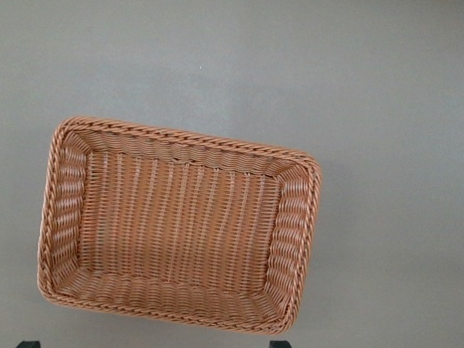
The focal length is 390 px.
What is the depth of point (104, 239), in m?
0.566
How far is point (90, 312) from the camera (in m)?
0.576
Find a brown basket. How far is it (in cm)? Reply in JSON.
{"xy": [171, 225], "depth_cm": 56.2}
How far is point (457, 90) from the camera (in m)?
0.547
